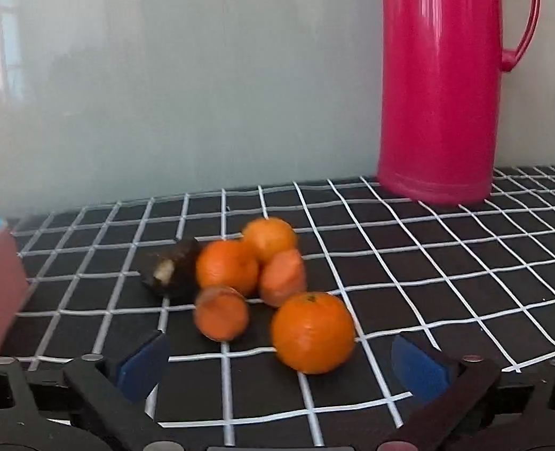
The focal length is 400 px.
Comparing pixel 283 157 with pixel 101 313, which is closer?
pixel 101 313

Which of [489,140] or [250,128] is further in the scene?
[250,128]

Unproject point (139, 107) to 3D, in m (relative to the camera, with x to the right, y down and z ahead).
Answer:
(-0.154, -0.133, 0.414)

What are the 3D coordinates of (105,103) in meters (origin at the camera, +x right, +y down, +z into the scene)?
(-0.193, -0.138, 0.407)

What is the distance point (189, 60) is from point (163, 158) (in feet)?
0.379

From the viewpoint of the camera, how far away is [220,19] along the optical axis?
1.278ft

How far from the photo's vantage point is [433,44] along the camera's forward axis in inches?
12.90

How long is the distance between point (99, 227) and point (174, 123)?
145 mm

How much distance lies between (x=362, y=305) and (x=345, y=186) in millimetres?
204

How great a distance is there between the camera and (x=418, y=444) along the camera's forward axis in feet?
0.199

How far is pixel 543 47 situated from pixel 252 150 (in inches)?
17.59

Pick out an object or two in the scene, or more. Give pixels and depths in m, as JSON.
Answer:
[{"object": "tall pink thermos", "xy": [442, 48], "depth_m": 0.326}]

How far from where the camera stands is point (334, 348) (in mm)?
183

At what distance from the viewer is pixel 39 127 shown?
40.1 centimetres

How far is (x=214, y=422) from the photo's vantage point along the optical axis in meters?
0.167

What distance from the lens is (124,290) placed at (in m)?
0.267

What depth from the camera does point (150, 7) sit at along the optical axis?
0.371 m

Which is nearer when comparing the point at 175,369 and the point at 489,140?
the point at 175,369
